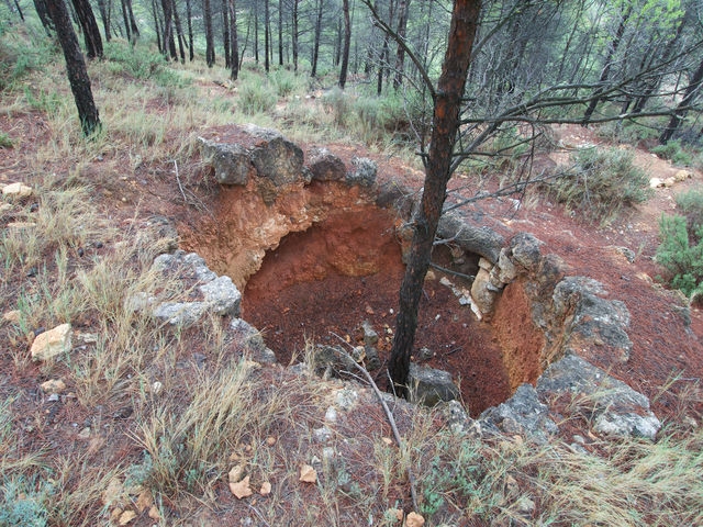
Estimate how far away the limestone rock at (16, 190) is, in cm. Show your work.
Edge pixels: (0, 189), (32, 189)
Physical size ≈ 28.3 cm
Size in pixels = 32 - 0 = 32 px
Focal length ≈ 380 px
Depth = focal length * physical size / size in pixels = 380 * 28.3 / 32 = 336.1 cm
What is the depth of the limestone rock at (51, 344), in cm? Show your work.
Edge pixels: (29, 351), (72, 333)
Physical size ≈ 26.7 cm
Size in pixels = sqrt((72 - 29)^2 + (351 - 333)^2) = 47 px
Depth = focal length * physical size / size in pixels = 380 * 26.7 / 47 = 215.9 cm
